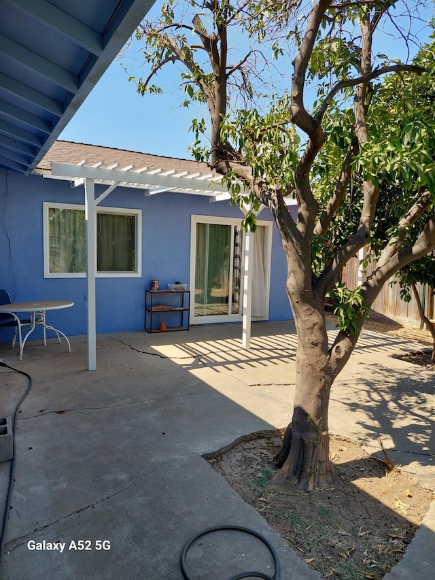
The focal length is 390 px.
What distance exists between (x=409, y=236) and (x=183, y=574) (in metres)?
4.31

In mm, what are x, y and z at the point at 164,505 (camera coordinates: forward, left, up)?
(2629, 357, -1461)

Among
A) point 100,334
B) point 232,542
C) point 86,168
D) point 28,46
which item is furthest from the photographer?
point 100,334

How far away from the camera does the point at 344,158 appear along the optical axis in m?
3.17

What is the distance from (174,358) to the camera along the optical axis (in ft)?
20.5

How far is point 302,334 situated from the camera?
306 centimetres

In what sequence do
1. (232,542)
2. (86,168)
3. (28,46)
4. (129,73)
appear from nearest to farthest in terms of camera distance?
(232,542) < (28,46) < (129,73) < (86,168)

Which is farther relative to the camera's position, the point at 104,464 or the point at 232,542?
the point at 104,464

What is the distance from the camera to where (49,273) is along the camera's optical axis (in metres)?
7.14

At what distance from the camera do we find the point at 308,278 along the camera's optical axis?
3006 millimetres

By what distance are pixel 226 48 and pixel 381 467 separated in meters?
3.89

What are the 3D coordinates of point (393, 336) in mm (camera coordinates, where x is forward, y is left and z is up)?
(8836, -4004, -1069)

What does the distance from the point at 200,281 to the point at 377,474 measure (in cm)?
634

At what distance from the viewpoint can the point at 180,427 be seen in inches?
151

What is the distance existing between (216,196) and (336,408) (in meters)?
5.19

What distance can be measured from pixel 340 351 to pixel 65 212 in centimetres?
602

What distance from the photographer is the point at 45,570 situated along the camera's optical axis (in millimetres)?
2070

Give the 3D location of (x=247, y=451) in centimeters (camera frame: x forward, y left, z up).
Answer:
(345, -27, -144)

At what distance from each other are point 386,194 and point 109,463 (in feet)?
13.5

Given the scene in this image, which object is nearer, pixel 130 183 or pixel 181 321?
pixel 130 183

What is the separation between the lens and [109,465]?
3107mm

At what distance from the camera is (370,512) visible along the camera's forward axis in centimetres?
267

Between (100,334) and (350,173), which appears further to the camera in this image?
(100,334)
